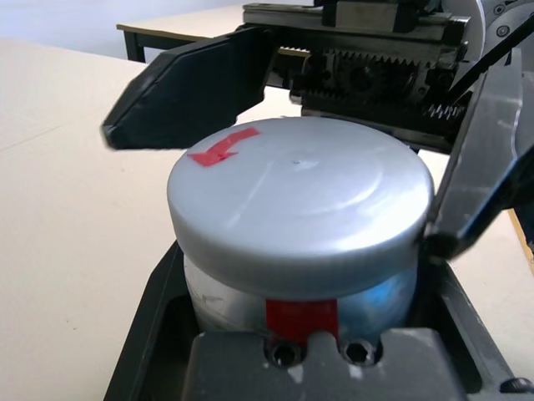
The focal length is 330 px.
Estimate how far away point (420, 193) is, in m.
0.070
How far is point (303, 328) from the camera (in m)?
0.064
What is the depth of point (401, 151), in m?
0.083
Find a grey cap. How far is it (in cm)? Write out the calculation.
Location: (312, 210)
Edge pixels: (170, 208), (427, 208)
Span in the image = 427 − 170 = 257 px
Actual span ≈ 5.4 cm
Distance from the camera = focal length × actual span / span in the image = 330 × 5.4 / 257 = 6.9 cm
